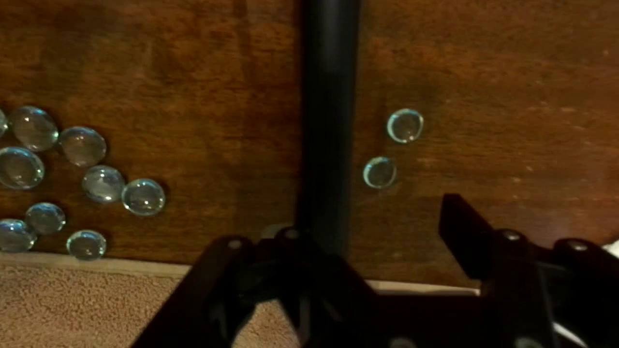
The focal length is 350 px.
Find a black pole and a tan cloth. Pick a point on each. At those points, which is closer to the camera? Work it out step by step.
Black pole: at (330, 16), depth ≈ 15.3 cm
Tan cloth: at (76, 303), depth ≈ 20.2 cm
Compare the depths: 15.3 < 20.2
Closer to the camera: black pole
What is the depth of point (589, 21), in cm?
18.7
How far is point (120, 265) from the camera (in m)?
0.20
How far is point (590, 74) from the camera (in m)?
0.20
